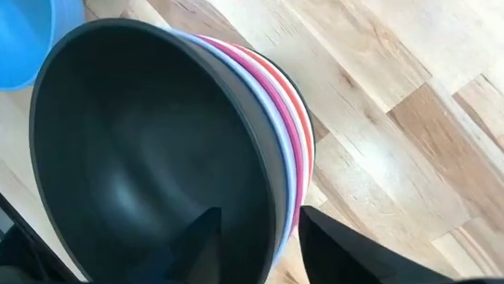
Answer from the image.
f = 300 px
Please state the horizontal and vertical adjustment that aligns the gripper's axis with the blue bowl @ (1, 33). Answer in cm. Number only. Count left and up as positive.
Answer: 26.0, 7.8
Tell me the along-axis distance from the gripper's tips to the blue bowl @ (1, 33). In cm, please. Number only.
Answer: 24.9
